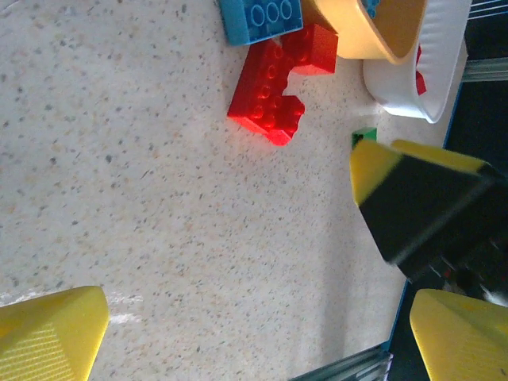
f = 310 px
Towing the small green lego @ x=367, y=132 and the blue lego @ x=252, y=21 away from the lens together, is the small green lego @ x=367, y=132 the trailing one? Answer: No.
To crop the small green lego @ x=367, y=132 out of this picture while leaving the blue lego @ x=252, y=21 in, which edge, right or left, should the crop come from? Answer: Right.
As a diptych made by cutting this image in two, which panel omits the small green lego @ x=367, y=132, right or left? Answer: Left.
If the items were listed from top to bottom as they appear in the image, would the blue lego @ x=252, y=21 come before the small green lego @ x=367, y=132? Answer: Yes.
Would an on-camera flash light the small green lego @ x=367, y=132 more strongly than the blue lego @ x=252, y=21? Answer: No.
